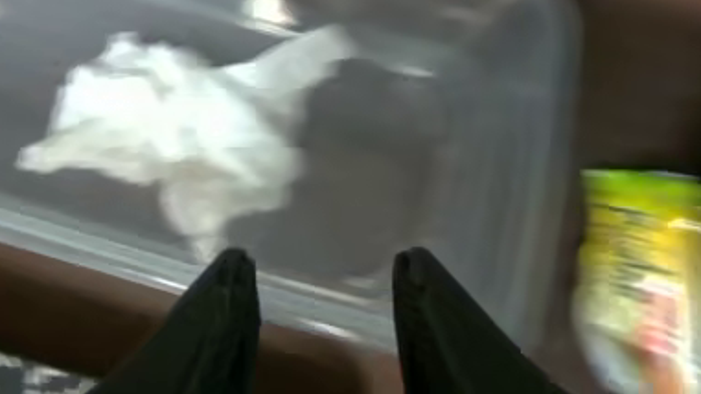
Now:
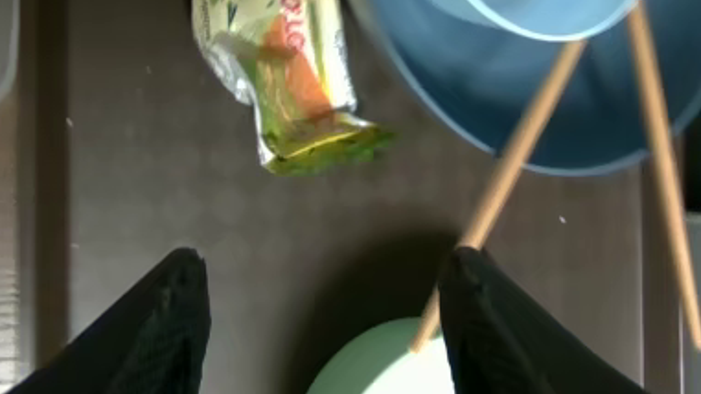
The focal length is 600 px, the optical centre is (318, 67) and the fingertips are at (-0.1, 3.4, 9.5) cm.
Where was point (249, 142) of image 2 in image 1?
out of view
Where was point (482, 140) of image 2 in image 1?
out of view
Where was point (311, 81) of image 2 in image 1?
[676, 391]
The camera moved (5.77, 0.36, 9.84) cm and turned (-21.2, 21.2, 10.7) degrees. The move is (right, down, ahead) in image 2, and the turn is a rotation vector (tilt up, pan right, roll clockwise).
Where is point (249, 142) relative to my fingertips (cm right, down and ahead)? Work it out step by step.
Match in image 1: out of view, so can't triangulate
Depth by eye: about 22.7 cm
Right of the camera = (x - centre x) * depth / focal length = (249 - 318) * 22.7 / 600 = -2.6 cm
Down from the camera = (y - centre y) * depth / focal length = (142 - 67) * 22.7 / 600 = 2.8 cm
From the fingertips = (right, down, depth) - fingertips = (-2.6, 2.8, 22.7) - (-0.1, 3.4, 9.5) = (-2.5, -0.6, 13.2) cm
Between the fingers? no
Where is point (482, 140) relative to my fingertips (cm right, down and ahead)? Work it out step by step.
Match in image 1: out of view, so can't triangulate
Depth by eye: about 21.4 cm
Right of the camera = (x - centre x) * depth / focal length = (482 - 318) * 21.4 / 600 = 5.8 cm
Down from the camera = (y - centre y) * depth / focal length = (140 - 67) * 21.4 / 600 = 2.6 cm
From the fingertips = (right, down, depth) - fingertips = (5.8, 2.6, 21.4) - (-0.1, 3.4, 9.5) = (5.9, -0.8, 11.9) cm
Between the fingers? no
